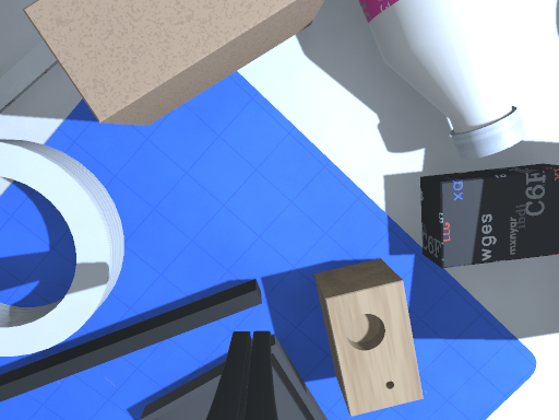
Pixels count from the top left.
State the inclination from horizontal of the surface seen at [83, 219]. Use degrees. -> 0 deg.
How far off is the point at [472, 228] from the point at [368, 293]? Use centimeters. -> 6.4 centimetres.
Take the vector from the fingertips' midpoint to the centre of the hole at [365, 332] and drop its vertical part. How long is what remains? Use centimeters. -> 6.5 centimetres.
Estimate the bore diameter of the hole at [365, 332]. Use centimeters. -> 2.0 centimetres.
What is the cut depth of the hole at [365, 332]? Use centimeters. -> 0.8 centimetres.
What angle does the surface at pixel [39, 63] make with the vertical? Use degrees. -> 89 deg.
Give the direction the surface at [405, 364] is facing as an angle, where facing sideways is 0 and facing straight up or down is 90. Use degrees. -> 90 deg.
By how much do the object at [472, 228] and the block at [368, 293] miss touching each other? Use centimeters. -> 2.4 centimetres.
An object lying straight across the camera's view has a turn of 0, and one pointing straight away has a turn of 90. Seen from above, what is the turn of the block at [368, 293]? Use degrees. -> 77 deg.
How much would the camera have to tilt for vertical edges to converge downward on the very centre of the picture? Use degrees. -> 11 deg.
